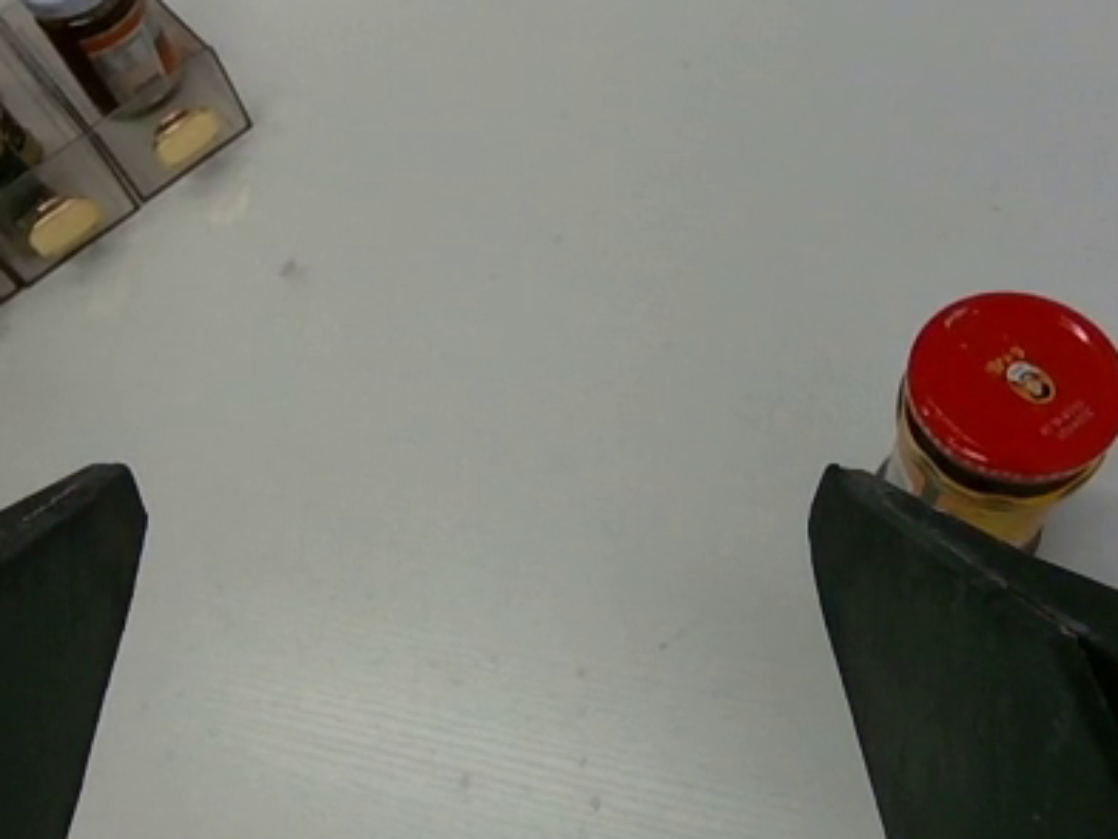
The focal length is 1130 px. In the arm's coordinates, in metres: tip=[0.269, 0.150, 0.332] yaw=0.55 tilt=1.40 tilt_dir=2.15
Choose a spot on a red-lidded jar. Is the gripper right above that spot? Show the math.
Red-lidded jar: pixel (1011, 408)
Spot straight below the gripper: (637, 823)
Error right in the picture ≈ 0.131 m
Error up in the picture ≈ 0.101 m
Picture right, in the arm's axes = (cos(yaw), sin(yaw)) = (cos(0.55), sin(0.55)) = (0.853, 0.523)
Picture up, in the arm's axes = (-sin(yaw), cos(yaw)) = (-0.523, 0.853)
Move = error right × picture right + error up × picture up = 0.131 × (0.853, 0.523) + 0.101 × (-0.523, 0.853) = (0.059, 0.155) m
Target = tip + move = (0.269, 0.150) + (0.059, 0.155) = (0.328, 0.305) m
Length of the move = √(0.059² + 0.155²) = 0.166 m
Lined up (within 0.02 m)? 0.166 ≥ 0.02, so no
